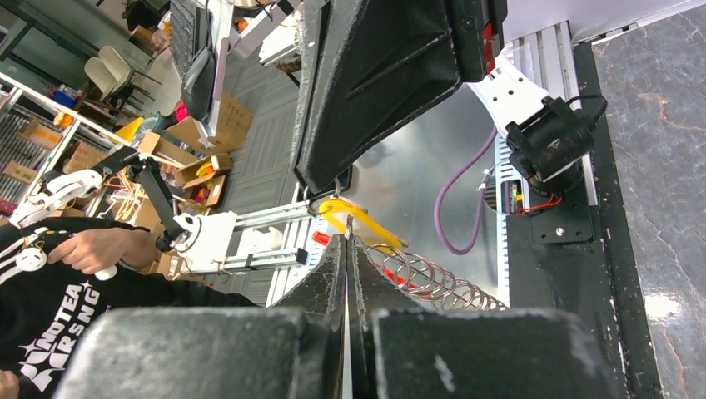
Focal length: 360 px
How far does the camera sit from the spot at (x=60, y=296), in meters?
Roughly 0.781m.

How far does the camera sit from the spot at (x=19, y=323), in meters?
Roughly 0.726m.

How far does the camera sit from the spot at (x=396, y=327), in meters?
Roughly 0.033m.

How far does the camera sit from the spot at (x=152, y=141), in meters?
Roughly 2.759m.

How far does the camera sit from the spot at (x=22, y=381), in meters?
Roughly 0.726m.

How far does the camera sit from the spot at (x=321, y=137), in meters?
Roughly 0.131m.

